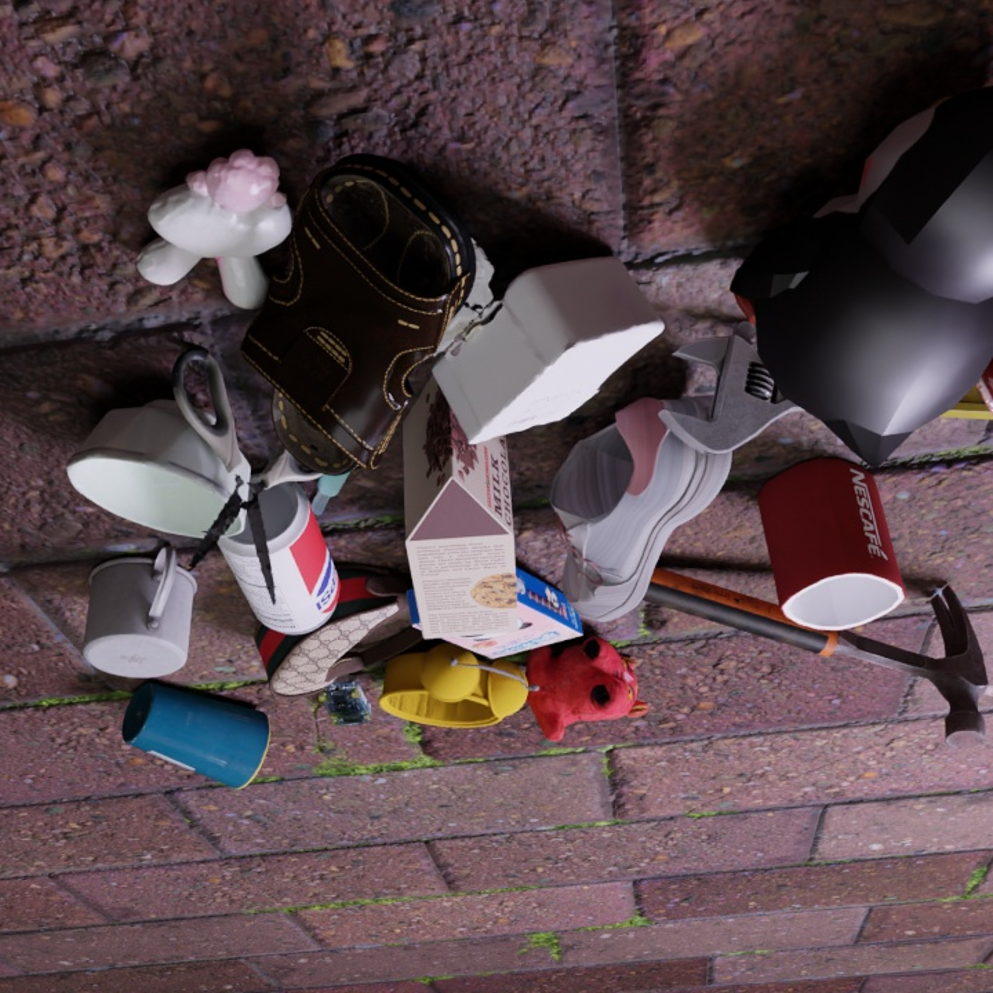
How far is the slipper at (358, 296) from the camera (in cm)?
68.6
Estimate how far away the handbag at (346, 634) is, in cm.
105.8
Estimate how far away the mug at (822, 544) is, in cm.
93.1
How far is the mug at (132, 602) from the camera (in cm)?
99.1
